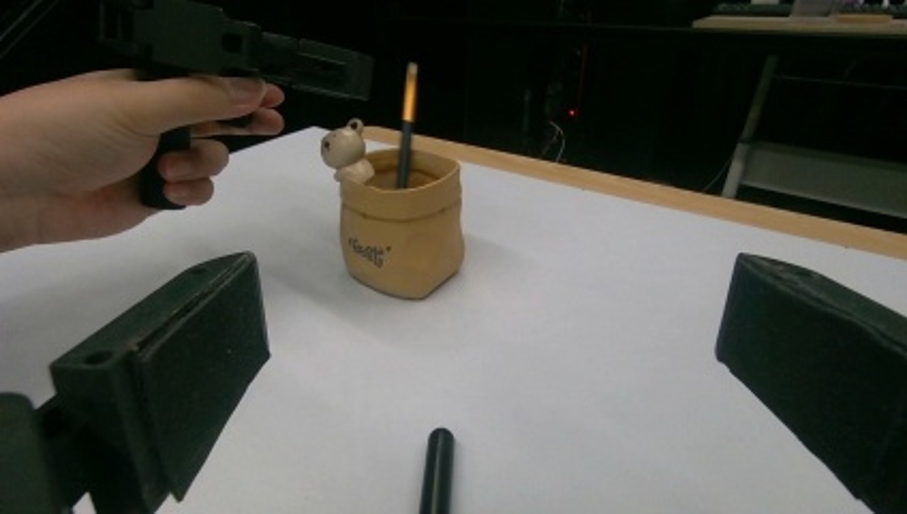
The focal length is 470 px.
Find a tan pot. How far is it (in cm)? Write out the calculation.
Position in the image: (401, 232)
Edges: (341, 223), (458, 223)
Size in the image = 458 - 341 = 117 px
True size ≈ 7.4 cm
Depth = focal length · true size / size in the image = 470 · 7.4 / 117 = 29.7 cm
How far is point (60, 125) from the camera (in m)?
0.211
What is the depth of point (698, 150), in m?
1.614
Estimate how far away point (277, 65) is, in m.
0.235
